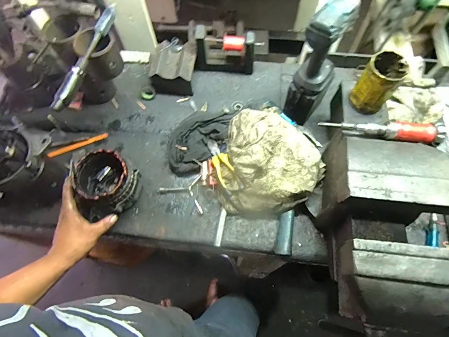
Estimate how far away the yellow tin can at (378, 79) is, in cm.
58.9
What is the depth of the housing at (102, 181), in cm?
67.0
